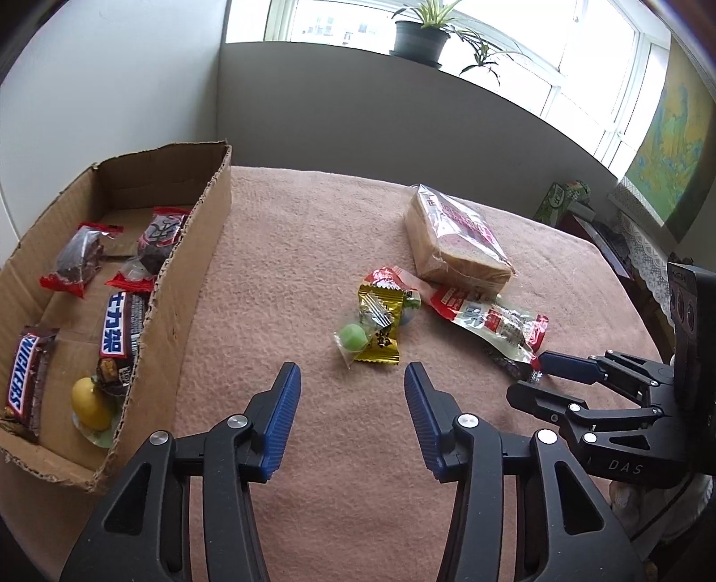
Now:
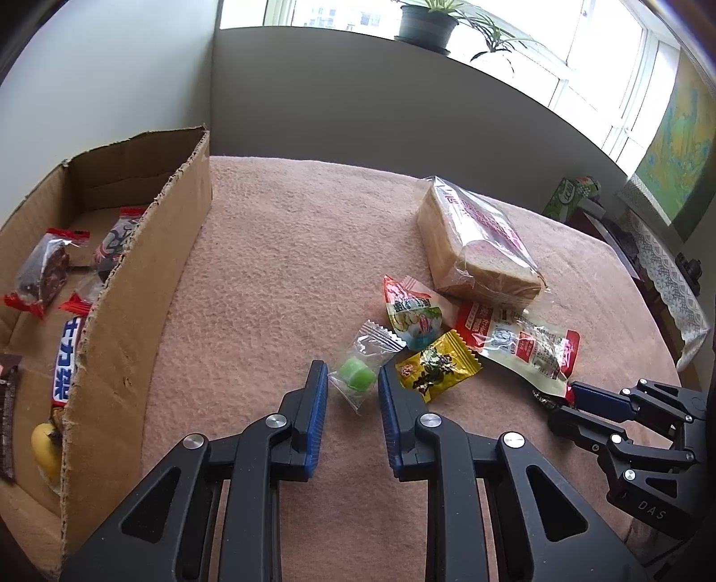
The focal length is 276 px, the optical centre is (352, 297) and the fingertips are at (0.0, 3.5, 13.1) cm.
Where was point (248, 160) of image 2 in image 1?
[259, 171]
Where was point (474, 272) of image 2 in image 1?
[448, 259]
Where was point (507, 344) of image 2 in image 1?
[477, 317]
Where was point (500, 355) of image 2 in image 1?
[470, 325]
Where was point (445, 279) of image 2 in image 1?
[425, 266]
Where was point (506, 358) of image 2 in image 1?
[475, 327]
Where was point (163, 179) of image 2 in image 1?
[193, 184]
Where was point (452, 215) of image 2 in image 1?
[431, 215]
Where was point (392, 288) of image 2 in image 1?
[382, 272]
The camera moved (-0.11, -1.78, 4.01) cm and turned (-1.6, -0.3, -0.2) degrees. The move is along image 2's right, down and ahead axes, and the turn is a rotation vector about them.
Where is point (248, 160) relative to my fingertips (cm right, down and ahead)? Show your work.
In image 1: (259, 171)
Lens distortion: too large to triangulate
Estimated depth ≈ 24.4 cm
Right of the camera ≈ -10.8 cm
Down from the camera ≈ -14.0 cm
From the fingertips = (right, down, depth) - fingertips = (-10.8, -14.0, 24.4) - (0.0, 3.5, 13.1) = (-10.8, -17.5, 11.3) cm
Between the fingers? no
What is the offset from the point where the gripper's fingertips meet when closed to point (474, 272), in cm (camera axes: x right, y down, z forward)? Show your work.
In image 1: (448, 259)
Lens distortion: too large to triangulate
Estimated depth ≈ 15.5 cm
Right of the camera ≈ 7.3 cm
Down from the camera ≈ -1.5 cm
From the fingertips = (right, down, depth) - fingertips = (7.3, -1.5, 15.5) - (0.0, 3.5, 13.1) = (7.3, -5.0, 2.4) cm
Between the fingers? no
